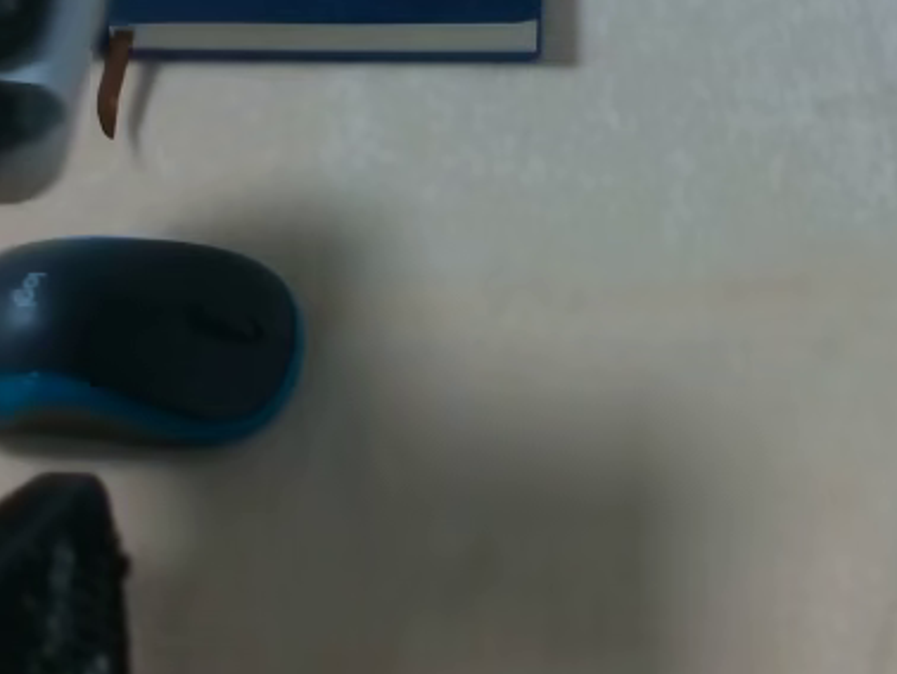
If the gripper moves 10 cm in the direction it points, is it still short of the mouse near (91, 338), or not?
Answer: Yes.
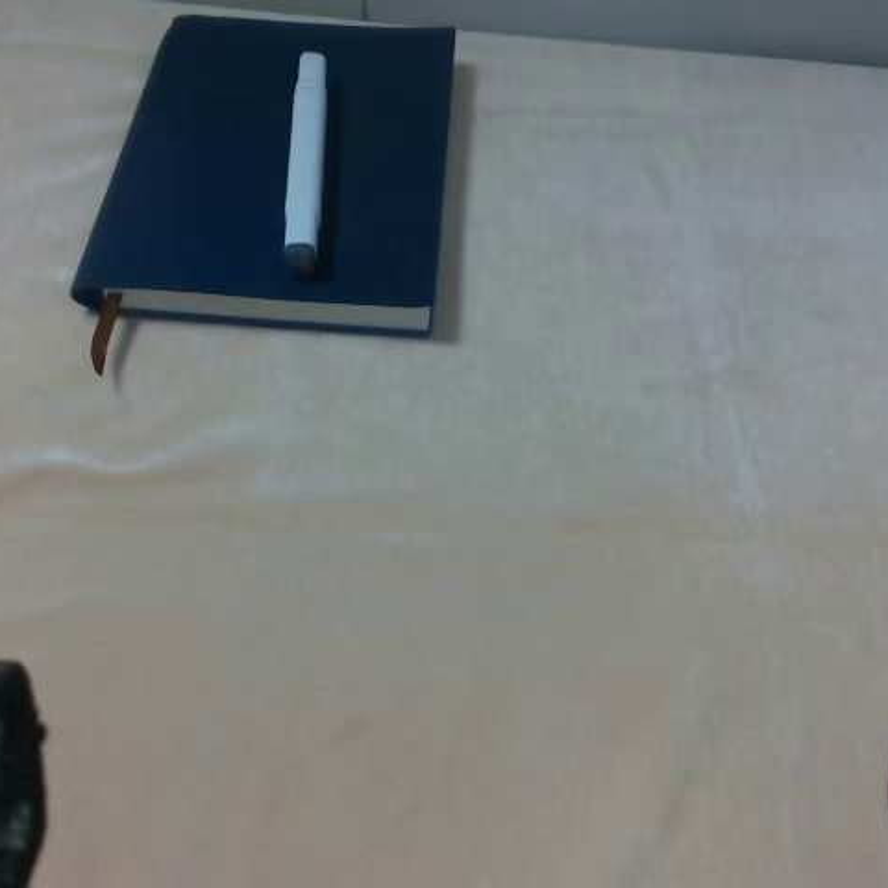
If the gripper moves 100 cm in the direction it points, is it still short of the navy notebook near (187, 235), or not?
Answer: No.
